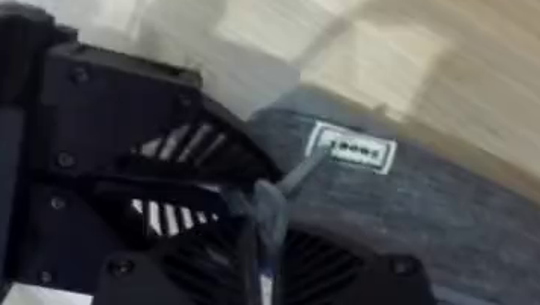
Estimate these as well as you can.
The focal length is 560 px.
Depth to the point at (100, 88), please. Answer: approximately 18.0 centimetres
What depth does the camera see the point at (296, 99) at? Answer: approximately 29.2 centimetres
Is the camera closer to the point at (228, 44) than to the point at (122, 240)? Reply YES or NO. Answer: NO
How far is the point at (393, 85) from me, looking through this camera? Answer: approximately 28.3 centimetres
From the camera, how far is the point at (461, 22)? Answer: approximately 27.0 centimetres
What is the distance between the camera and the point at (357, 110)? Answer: approximately 28.9 centimetres
